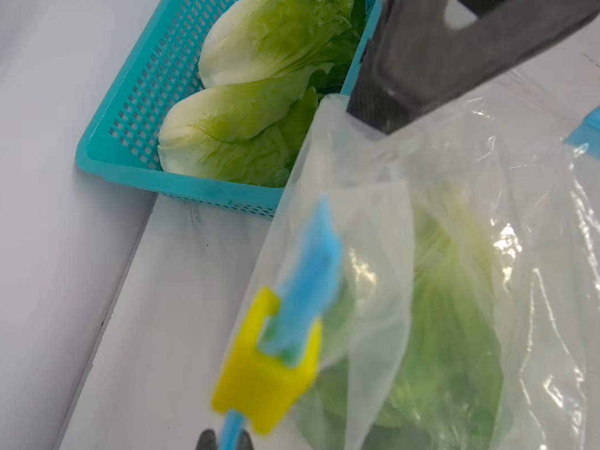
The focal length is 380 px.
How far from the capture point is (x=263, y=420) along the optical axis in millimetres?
73

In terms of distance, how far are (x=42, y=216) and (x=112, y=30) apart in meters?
0.20

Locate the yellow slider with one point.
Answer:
(261, 372)

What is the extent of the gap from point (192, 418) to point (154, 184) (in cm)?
18.8

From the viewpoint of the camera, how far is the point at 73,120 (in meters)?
0.34

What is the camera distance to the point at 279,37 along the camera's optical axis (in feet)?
1.18

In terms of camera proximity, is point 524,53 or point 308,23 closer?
point 524,53

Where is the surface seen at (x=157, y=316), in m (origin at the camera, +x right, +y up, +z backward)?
(-0.144, -0.086, -0.360)

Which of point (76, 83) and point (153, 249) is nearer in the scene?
point (76, 83)

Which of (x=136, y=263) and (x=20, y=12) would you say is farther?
(x=136, y=263)

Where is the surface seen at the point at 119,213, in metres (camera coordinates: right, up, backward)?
(-0.208, 0.012, -0.406)

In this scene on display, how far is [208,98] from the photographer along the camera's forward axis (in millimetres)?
342

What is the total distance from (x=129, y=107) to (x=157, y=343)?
232mm

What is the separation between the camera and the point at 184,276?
371mm

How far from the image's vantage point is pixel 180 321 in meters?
0.35

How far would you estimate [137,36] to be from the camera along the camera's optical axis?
412 millimetres

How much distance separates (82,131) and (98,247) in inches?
4.57

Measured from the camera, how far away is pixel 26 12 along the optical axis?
0.29 metres
